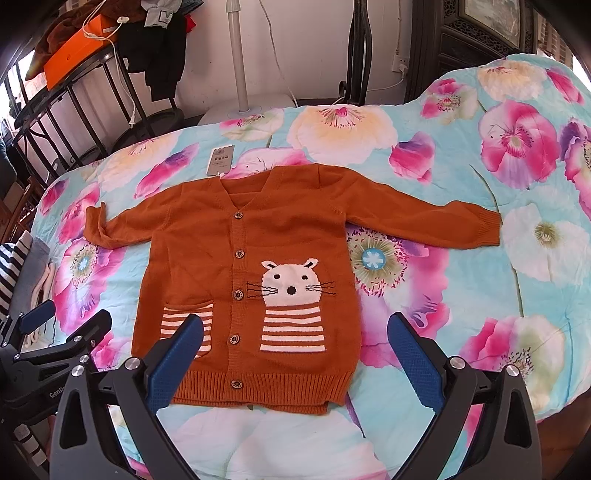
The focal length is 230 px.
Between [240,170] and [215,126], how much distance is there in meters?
0.189

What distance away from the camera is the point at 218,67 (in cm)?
62.1

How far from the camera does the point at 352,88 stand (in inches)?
22.52

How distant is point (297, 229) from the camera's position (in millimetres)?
312

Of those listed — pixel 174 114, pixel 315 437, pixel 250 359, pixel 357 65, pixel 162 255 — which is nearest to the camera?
pixel 315 437

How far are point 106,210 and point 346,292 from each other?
0.518 meters

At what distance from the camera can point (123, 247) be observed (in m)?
0.322

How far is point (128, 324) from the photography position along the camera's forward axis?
254mm

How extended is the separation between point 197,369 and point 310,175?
32.4cm

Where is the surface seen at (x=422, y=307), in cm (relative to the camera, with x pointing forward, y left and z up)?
(24.4, -15.4, -6.9)

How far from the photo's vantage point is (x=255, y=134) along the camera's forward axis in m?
0.428

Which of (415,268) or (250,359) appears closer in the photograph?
(250,359)

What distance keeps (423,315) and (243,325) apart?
0.213m

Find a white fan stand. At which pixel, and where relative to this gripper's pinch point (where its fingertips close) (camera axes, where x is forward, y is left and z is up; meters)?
(239,74), offset (0.391, 0.175, 0.574)

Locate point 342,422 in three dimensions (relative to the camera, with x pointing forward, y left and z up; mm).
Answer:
(175, -45, -169)

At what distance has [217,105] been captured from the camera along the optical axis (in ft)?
2.367

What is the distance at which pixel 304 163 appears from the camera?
39.3 cm

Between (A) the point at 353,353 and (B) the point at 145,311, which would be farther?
(B) the point at 145,311
